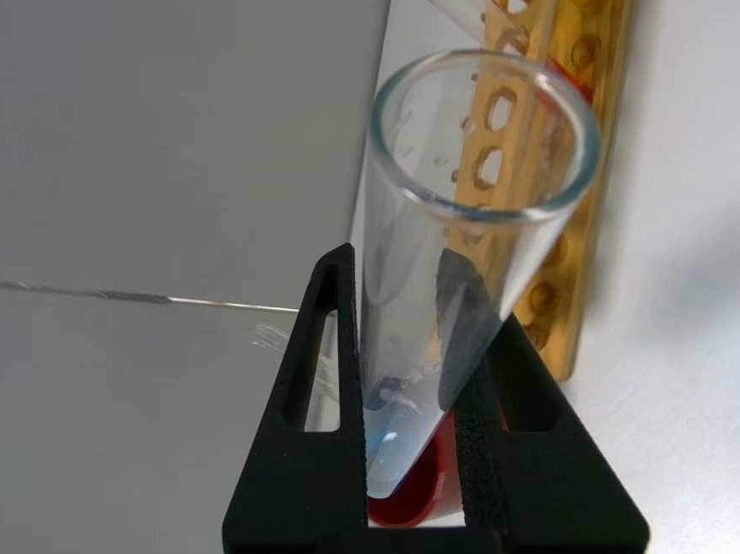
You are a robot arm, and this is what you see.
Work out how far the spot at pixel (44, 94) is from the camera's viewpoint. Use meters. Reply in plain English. Looks like 0.31 meters.
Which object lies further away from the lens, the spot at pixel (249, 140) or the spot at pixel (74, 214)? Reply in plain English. That would be the spot at pixel (249, 140).
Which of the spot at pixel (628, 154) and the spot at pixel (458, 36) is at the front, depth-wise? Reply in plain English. The spot at pixel (628, 154), it seems.
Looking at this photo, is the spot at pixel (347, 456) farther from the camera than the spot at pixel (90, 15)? no
